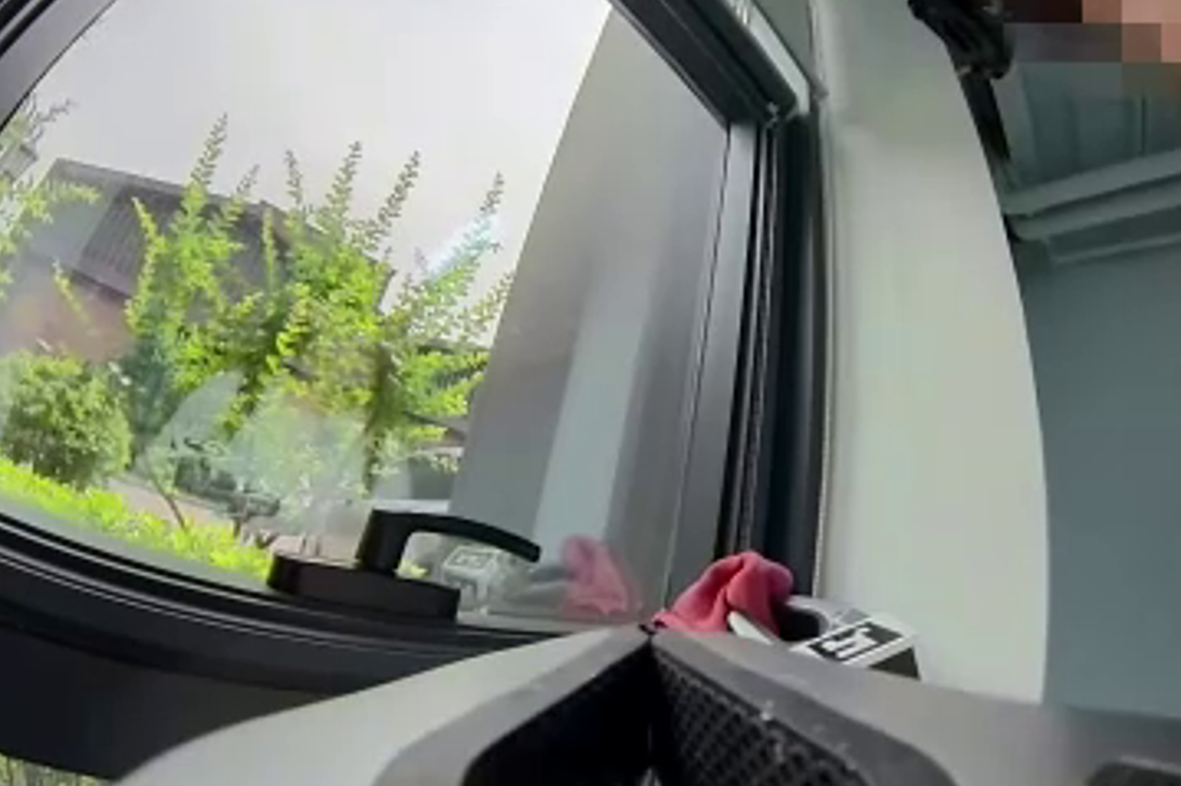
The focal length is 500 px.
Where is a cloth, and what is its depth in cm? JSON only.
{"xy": [735, 590], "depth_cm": 43.2}
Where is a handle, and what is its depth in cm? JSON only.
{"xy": [442, 524], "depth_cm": 30.3}
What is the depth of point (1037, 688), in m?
0.308
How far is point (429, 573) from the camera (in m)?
0.312
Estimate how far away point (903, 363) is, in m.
0.507
